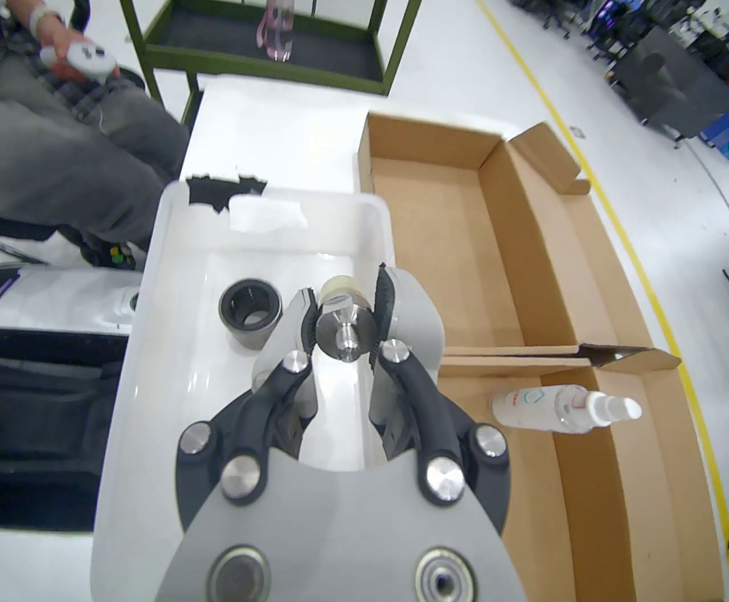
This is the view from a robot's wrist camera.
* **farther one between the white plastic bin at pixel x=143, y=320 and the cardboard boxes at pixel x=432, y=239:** the cardboard boxes
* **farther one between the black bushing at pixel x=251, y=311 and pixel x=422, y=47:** pixel x=422, y=47
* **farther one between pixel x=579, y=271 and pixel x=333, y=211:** pixel x=579, y=271
